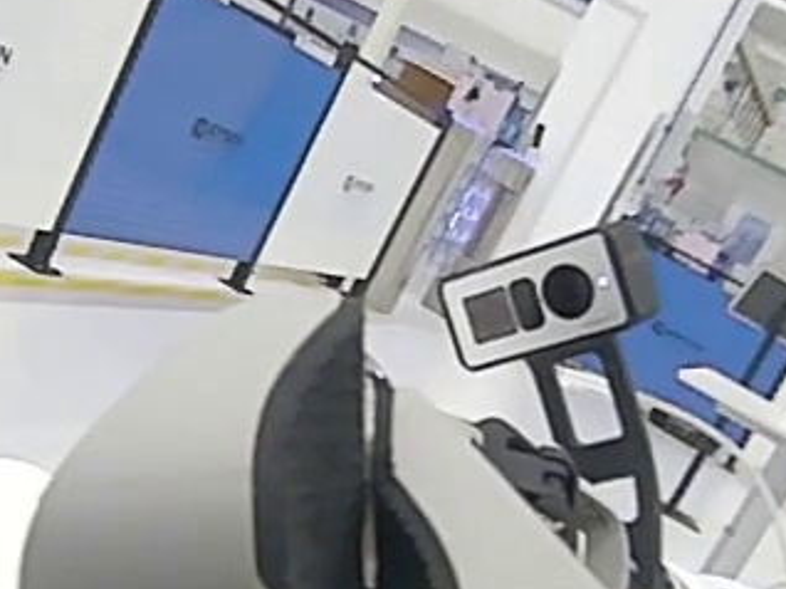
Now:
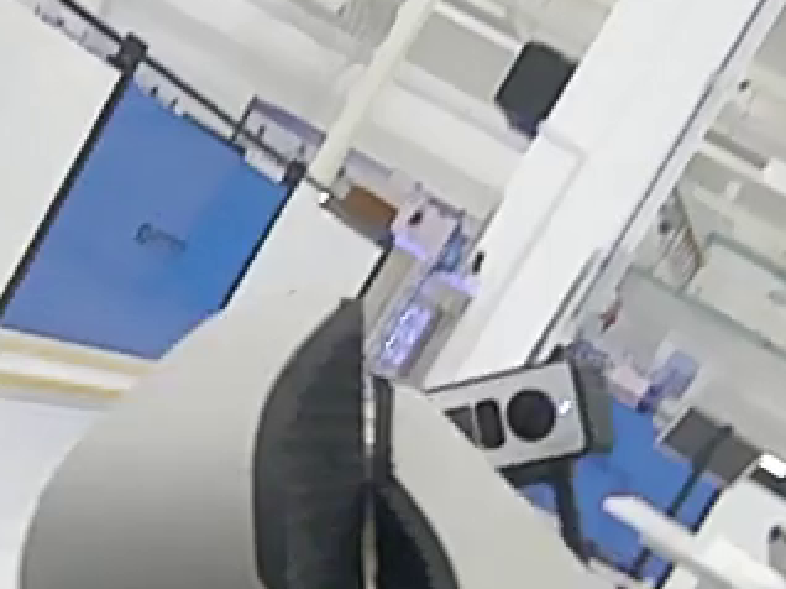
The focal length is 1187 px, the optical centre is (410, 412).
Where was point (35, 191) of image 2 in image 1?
[89, 93]
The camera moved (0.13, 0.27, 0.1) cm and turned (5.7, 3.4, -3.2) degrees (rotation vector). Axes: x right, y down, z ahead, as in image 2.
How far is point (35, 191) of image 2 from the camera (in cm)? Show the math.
Same point in image 1: (89, 93)
Lens distortion: small
With the camera's turn undone = (89, 93) rotated by (-5.7, -3.4, 3.2) degrees = (35, 193)
Disparity in y = 193 − 191 = 2 px, too small to triangulate
Depth by eye ≈ 355.6 cm
